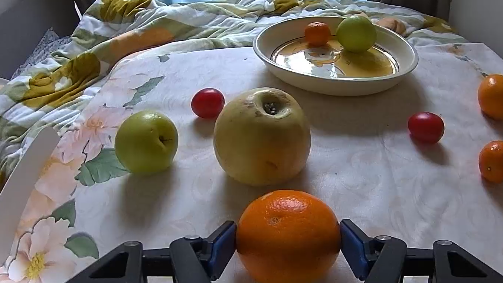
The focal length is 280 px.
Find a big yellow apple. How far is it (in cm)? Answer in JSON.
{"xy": [261, 136], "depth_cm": 16.6}
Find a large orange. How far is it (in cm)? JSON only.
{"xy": [287, 238], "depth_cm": 11.7}
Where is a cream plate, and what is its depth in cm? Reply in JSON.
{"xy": [335, 82], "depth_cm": 23.6}
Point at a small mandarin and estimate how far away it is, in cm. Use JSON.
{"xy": [317, 33], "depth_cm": 33.0}
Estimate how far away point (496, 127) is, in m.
0.24
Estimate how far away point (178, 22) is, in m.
0.78
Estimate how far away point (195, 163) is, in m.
0.22
